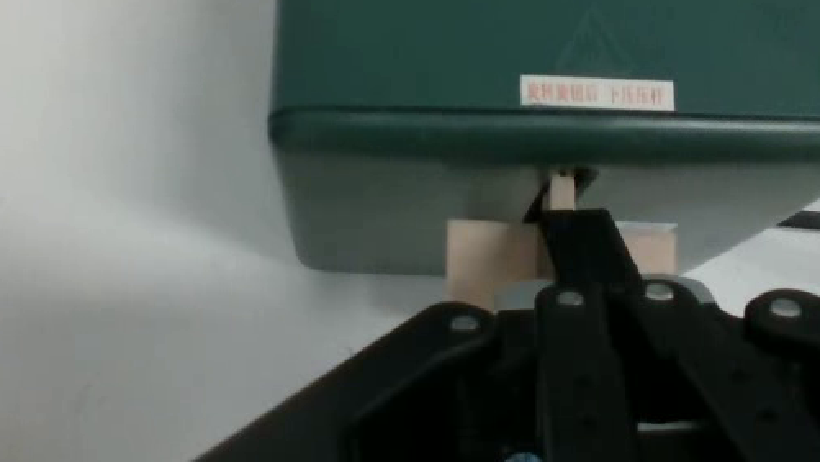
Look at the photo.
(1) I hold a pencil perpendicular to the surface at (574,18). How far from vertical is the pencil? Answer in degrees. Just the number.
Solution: 1
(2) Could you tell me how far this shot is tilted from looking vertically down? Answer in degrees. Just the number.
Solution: 13
